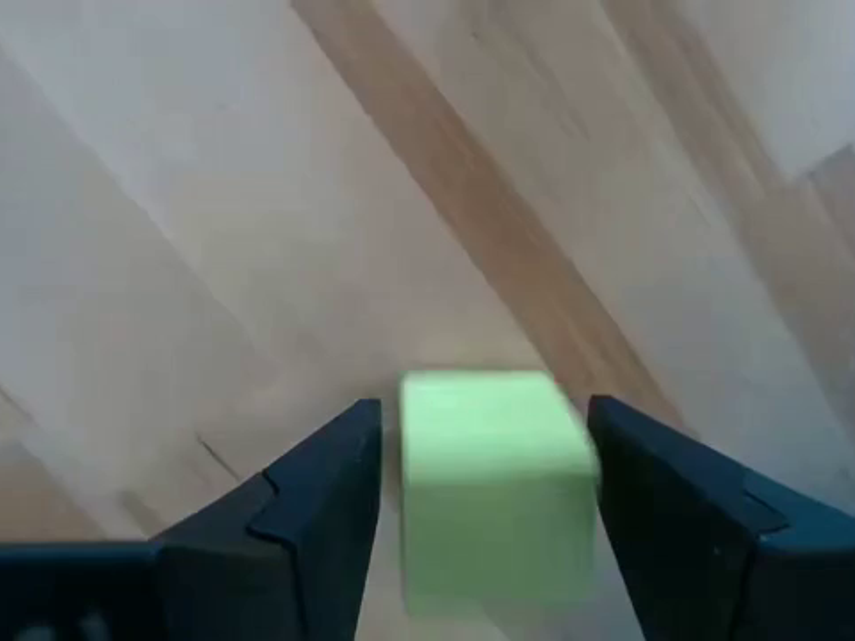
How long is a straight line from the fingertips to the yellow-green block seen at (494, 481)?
1.8 centimetres

